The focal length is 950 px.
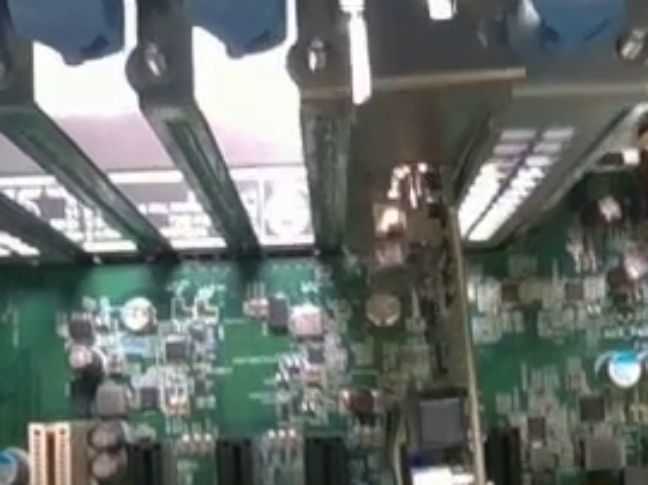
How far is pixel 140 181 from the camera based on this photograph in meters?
0.171

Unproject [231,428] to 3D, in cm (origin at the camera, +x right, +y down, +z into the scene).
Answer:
(-2.2, 4.4, 22.2)

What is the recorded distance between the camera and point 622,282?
0.732 feet

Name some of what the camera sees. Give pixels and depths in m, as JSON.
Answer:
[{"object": "motherboard", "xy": [231, 382], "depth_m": 0.224}]

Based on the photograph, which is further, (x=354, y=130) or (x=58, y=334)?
(x=58, y=334)

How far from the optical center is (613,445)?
0.711 ft

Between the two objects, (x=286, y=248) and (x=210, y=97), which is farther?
(x=286, y=248)

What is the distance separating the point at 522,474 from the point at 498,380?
2.3 cm

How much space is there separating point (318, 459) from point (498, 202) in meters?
0.074

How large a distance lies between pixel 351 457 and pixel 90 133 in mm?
111

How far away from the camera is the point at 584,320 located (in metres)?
0.225

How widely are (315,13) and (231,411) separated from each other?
4.81 inches

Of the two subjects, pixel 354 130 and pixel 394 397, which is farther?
pixel 394 397

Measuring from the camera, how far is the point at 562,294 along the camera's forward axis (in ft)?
0.744

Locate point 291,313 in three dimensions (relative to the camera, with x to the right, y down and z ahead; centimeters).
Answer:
(-0.8, 1.7, 22.7)

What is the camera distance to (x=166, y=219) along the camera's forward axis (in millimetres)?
198

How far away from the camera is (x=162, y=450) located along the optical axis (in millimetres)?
215

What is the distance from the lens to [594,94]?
0.410 feet
